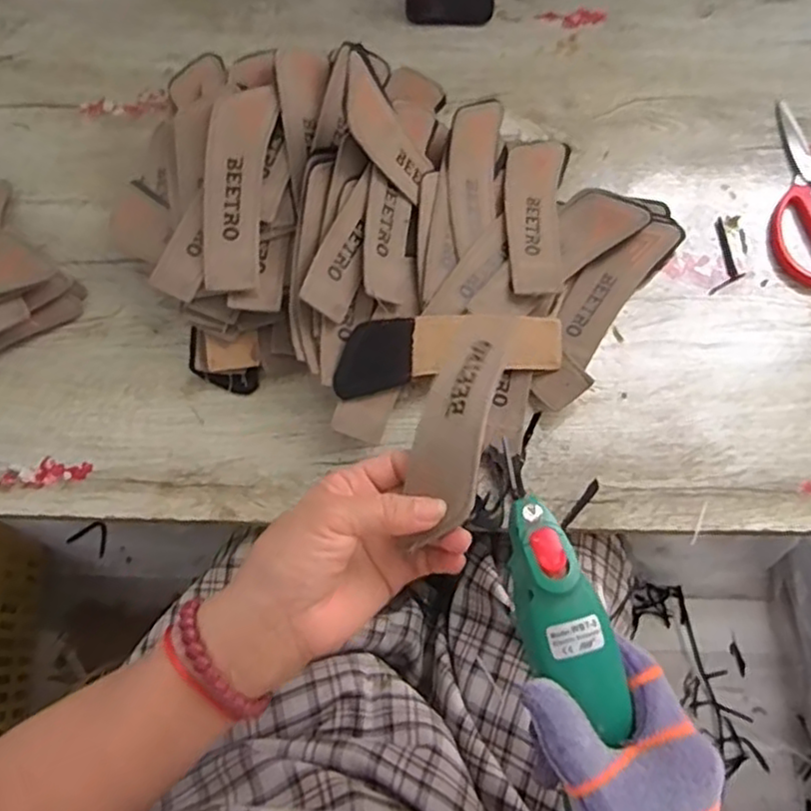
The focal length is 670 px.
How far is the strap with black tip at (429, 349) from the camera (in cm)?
49.3
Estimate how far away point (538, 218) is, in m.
0.520
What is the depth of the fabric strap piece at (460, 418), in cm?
37.3
